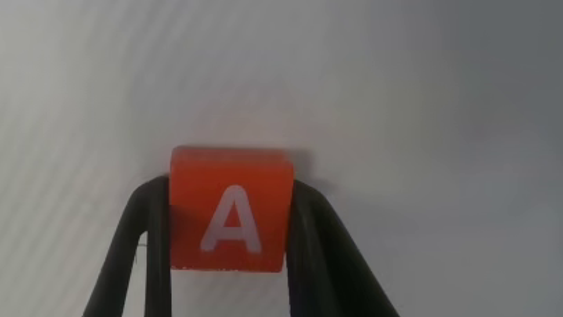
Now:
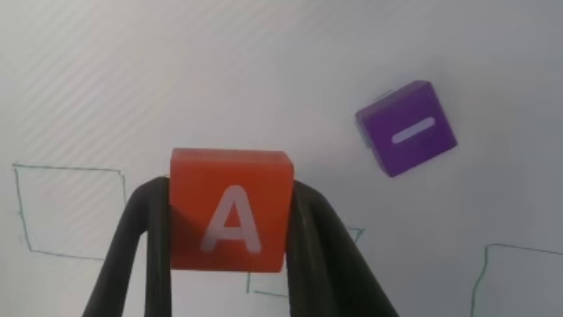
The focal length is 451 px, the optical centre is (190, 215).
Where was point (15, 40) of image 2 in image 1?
out of view
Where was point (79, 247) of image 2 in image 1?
out of view
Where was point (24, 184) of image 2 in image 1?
out of view
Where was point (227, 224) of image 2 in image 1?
moved
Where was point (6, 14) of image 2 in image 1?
out of view
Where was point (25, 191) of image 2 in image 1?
out of view
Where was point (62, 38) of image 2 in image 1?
out of view
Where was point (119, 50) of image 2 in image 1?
out of view
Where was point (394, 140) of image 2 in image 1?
out of view
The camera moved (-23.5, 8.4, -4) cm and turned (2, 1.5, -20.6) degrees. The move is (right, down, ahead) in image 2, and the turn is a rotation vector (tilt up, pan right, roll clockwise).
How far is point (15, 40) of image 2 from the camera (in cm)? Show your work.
Match in image 1: out of view, so can't triangulate
Depth by eye ≈ 20.7 cm
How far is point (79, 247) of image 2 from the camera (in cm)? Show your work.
Match in image 1: out of view, so can't triangulate
Depth by eye ≈ 23.7 cm
